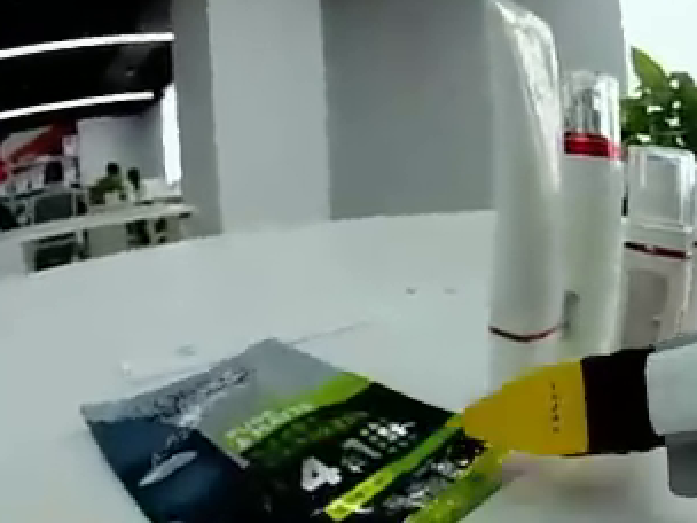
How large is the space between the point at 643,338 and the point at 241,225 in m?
2.355

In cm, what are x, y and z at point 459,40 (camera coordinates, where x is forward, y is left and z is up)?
(251.3, -63.6, 127.5)

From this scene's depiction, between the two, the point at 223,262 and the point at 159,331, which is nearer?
the point at 159,331

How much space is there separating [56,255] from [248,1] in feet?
6.549

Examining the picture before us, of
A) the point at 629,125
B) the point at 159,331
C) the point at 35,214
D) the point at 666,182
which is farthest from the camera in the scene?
the point at 35,214

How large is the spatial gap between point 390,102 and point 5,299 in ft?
8.984

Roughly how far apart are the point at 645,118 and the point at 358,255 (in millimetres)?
594

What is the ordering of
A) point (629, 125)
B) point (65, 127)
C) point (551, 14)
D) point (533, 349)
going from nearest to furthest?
point (533, 349) < point (629, 125) < point (551, 14) < point (65, 127)

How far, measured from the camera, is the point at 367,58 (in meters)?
3.013

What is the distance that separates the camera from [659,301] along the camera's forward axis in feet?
0.531

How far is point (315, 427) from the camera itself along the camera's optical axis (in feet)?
0.621

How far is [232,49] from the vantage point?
2.327 meters

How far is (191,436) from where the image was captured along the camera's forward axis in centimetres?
18.4

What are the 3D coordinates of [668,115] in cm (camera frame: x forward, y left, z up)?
(69.9, -56.1, 28.7)

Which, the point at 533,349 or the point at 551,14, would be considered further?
the point at 551,14

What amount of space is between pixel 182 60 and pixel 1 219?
1.725 m

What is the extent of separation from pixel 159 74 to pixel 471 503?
515.0 centimetres

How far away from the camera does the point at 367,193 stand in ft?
10.389

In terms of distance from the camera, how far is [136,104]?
15.291 ft

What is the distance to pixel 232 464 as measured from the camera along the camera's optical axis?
16.5cm

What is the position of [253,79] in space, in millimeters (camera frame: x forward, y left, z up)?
(2405, 471, 976)

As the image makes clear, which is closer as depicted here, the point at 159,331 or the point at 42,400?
the point at 42,400

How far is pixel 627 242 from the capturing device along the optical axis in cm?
17.1
